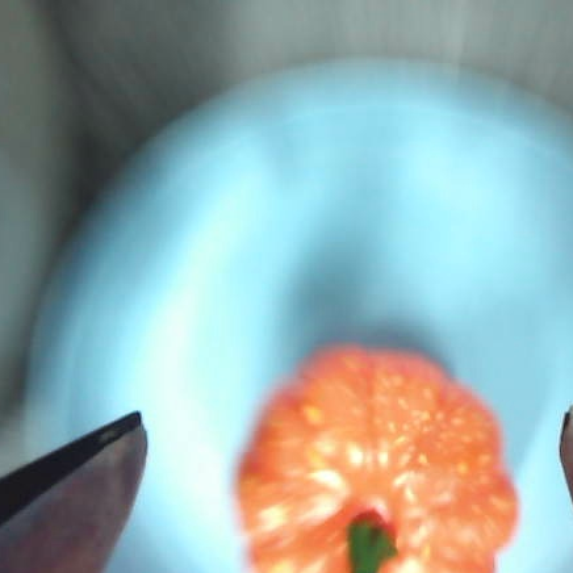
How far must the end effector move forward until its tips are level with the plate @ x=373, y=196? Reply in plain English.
The forward distance from the fingertips along the gripper's pointing direction to the plate @ x=373, y=196 is 86 mm.

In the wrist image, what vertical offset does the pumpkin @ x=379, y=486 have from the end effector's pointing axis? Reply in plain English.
In the tool frame, the pumpkin @ x=379, y=486's up/down displacement from the approach line is 20 mm down.

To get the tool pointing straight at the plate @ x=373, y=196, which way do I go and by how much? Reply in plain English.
The horizontal and vertical correction to target the plate @ x=373, y=196 is 6 mm to the right and 37 mm up.

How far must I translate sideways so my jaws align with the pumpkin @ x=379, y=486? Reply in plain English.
Seen from the wrist camera, the pumpkin @ x=379, y=486 is offset from the fingertips by 6 mm to the right.

